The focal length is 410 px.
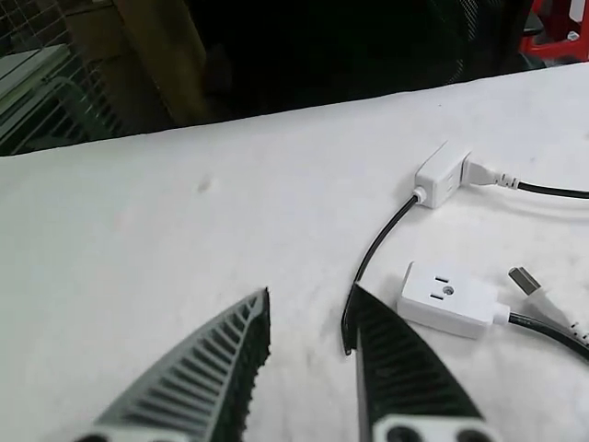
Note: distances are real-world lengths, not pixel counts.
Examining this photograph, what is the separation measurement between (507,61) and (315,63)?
33.8cm

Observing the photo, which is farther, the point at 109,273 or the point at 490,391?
the point at 109,273

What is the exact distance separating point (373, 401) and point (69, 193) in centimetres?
40.8

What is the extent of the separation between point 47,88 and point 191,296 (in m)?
0.637

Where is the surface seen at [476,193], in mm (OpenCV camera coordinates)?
(132, -21, 304)

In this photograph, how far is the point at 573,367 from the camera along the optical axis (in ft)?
0.672

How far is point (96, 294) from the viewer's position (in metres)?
0.302

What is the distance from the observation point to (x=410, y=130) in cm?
37.9

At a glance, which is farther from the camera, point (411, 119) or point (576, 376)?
point (411, 119)

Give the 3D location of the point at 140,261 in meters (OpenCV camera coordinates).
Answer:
(-0.119, 0.031, 0.319)

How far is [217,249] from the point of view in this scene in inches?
12.33

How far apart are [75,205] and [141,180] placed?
0.208 feet

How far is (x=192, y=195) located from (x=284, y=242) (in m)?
0.112

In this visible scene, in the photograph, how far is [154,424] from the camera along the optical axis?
78 mm

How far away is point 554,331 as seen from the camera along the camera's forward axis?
0.700 ft

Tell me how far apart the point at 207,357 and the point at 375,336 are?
0.138 feet

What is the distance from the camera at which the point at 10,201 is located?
424 mm

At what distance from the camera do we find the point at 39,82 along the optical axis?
27.89 inches

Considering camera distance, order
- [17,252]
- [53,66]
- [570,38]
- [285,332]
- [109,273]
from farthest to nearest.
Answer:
[570,38] → [53,66] → [17,252] → [109,273] → [285,332]

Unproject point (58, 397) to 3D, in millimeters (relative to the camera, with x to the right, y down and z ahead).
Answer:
(-140, 104, 246)

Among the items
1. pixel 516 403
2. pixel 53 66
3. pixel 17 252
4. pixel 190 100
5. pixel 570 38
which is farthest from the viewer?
pixel 570 38

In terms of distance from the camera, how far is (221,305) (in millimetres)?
273

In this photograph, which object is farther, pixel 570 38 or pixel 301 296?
pixel 570 38
